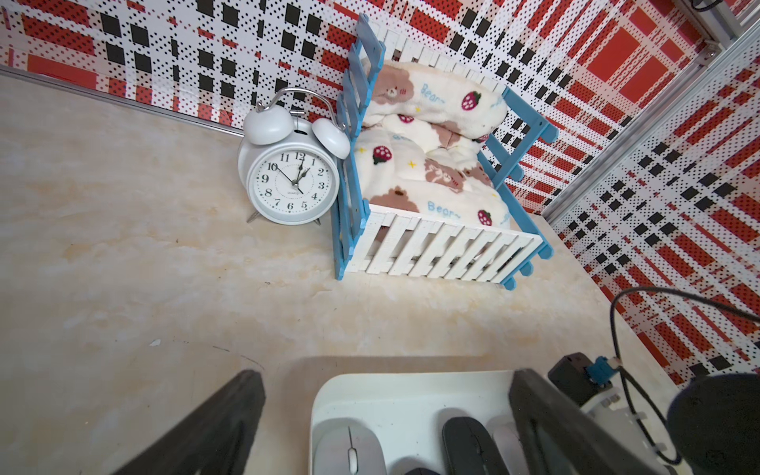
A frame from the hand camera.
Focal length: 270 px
- lateral correction for the white alarm clock: left
- the grey mouse near (349, 451) left/right of gripper: left
- lateral gap from the fingertips to the black mouse near (471, 449): right: 0.081m
- gripper approach distance the white alarm clock: 0.233m
